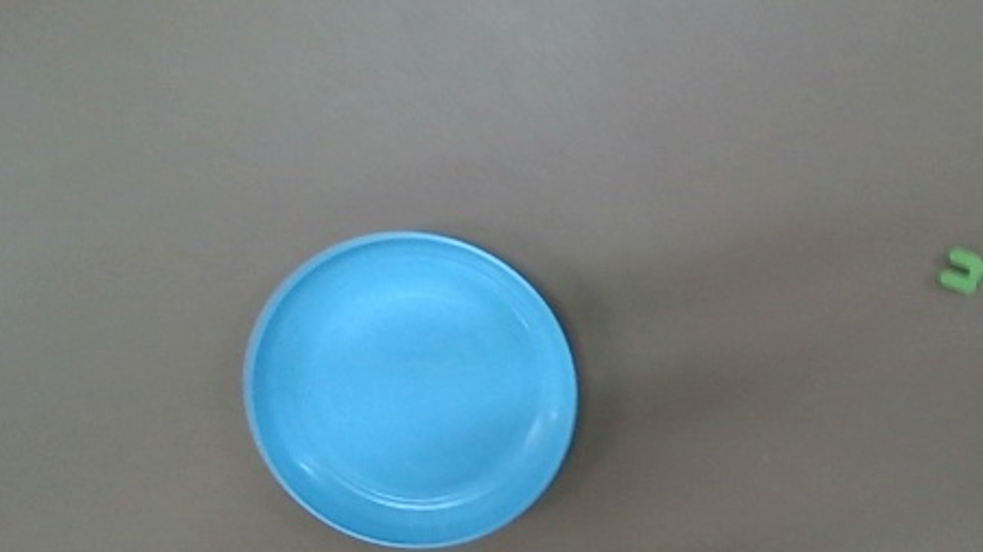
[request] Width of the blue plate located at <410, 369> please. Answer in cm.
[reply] around 19.9 cm
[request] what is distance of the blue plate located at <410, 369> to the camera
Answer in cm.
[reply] around 52.3 cm
